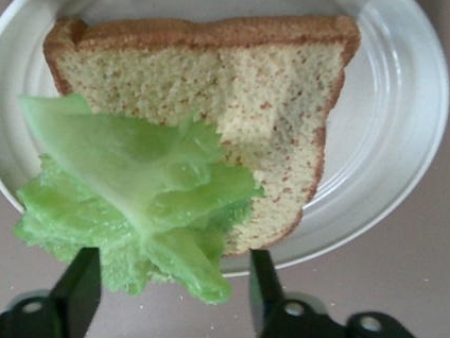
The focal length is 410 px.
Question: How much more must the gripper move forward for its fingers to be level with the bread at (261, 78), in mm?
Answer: 7 millimeters

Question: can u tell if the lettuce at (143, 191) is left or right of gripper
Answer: left

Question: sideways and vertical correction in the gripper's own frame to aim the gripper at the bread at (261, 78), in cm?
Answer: 3.3 centimeters to the right, 7.6 centimeters up

